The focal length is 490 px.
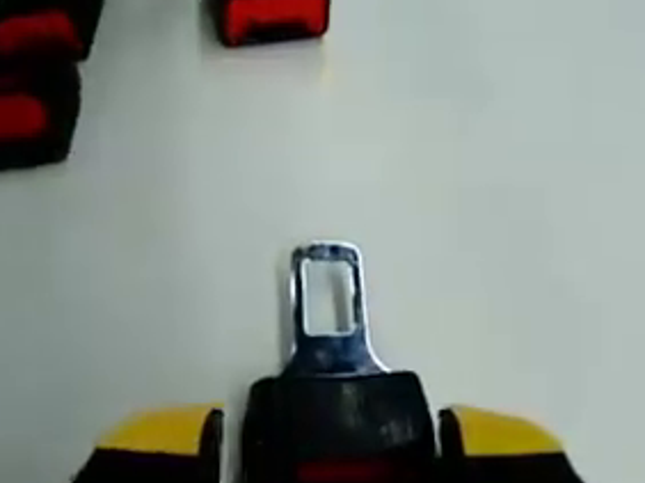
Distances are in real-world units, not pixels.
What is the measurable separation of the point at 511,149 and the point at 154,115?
0.485 ft

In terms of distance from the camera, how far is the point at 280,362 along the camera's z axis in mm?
145

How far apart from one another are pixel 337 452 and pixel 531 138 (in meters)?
0.15

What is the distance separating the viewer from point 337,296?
0.16m

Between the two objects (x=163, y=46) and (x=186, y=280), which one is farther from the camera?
(x=163, y=46)

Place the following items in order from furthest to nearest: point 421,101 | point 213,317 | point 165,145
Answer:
1. point 421,101
2. point 165,145
3. point 213,317

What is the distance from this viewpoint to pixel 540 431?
0.09 metres

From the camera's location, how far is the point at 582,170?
19.1cm

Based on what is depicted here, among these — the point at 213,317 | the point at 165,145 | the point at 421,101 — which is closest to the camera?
the point at 213,317

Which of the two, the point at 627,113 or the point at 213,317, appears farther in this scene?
the point at 627,113

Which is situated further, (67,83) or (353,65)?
(353,65)

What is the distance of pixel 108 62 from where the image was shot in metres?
0.19

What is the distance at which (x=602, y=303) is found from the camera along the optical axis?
0.539ft

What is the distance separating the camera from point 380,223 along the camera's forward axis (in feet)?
0.56

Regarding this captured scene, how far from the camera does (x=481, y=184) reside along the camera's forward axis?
0.18m

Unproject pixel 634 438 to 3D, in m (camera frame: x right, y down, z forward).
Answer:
(0.115, 0.075, 0.142)

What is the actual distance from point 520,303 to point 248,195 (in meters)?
0.10

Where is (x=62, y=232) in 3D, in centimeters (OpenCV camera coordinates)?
(-9.2, -0.2, 15.5)

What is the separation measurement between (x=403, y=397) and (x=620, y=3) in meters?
0.32

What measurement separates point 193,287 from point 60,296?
0.153ft

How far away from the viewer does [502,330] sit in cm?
15.7

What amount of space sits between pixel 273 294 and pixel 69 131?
0.10 meters

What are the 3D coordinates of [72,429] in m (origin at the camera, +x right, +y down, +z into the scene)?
(-0.076, 0.060, 0.128)
